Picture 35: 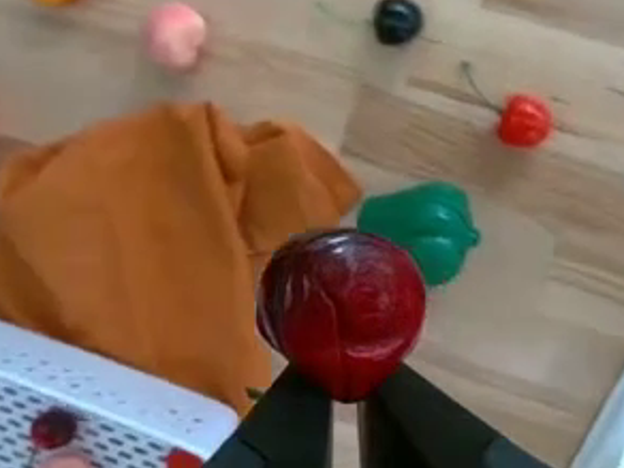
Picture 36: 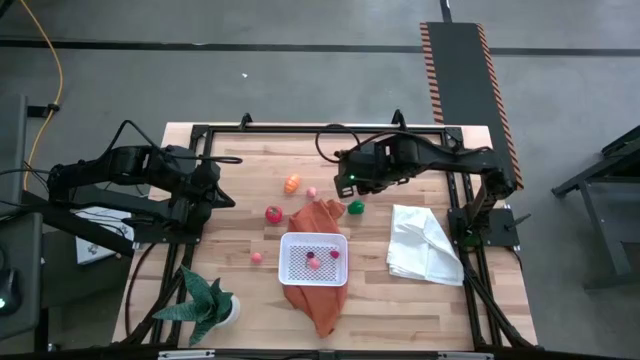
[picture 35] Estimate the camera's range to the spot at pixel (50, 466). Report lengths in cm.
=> 34.8
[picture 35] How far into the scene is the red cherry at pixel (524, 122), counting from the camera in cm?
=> 33.4
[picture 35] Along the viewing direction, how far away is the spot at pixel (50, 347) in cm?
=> 35.1
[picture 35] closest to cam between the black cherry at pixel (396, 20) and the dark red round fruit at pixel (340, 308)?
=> dark red round fruit
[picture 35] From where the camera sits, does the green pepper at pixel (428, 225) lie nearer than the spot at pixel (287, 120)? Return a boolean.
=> true
